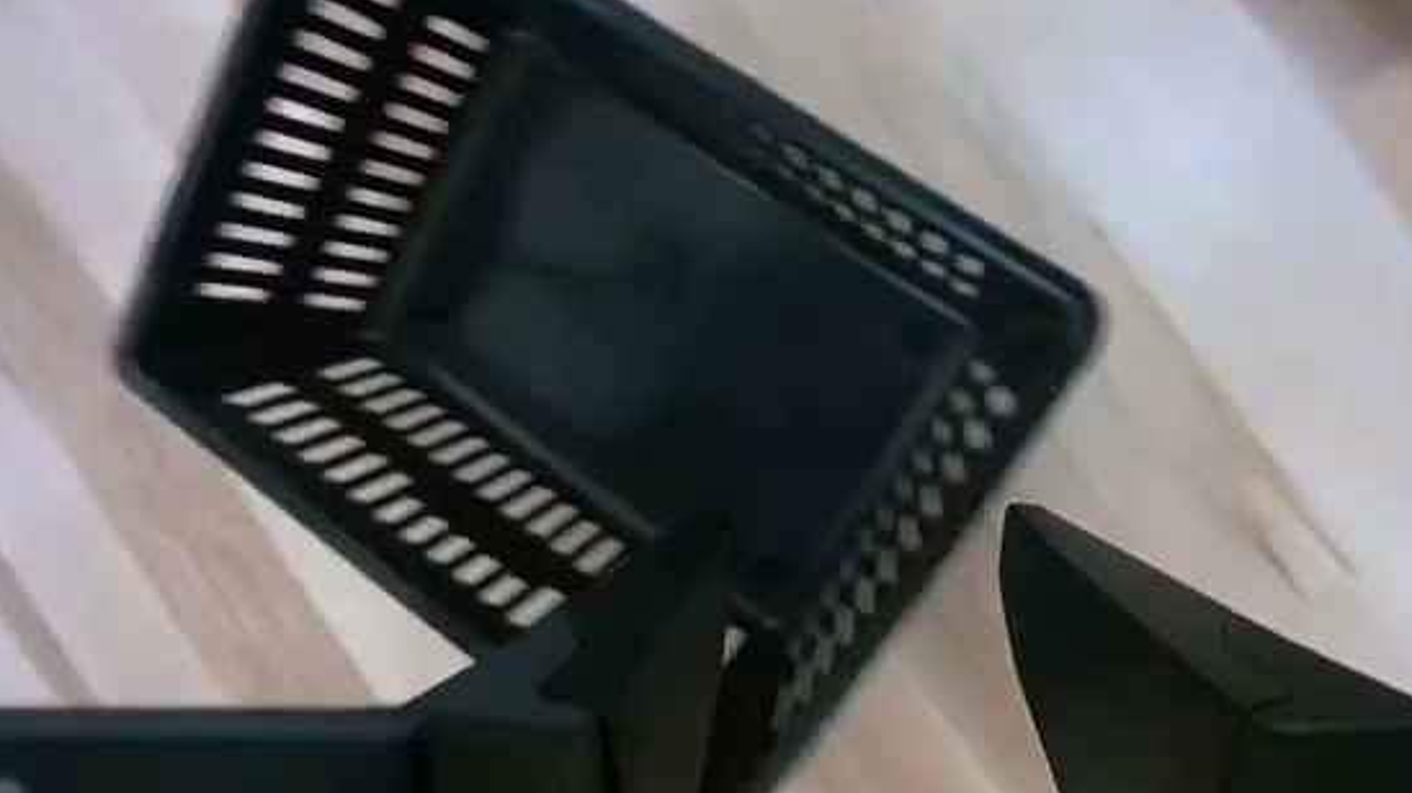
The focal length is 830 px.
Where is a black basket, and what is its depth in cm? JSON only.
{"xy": [557, 310], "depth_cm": 20.1}
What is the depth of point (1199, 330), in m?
0.165
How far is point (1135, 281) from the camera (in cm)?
16.7
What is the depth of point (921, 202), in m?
0.128
